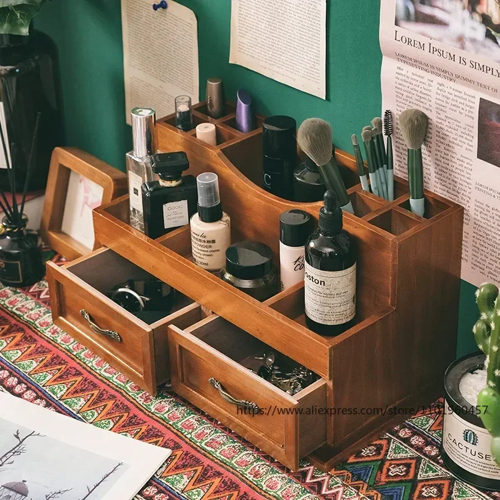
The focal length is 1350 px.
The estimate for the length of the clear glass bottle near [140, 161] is 0.4 feet.
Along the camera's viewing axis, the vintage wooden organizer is 4.1 feet out.
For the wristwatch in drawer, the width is 0.1 feet.
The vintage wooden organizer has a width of 0.9 feet.
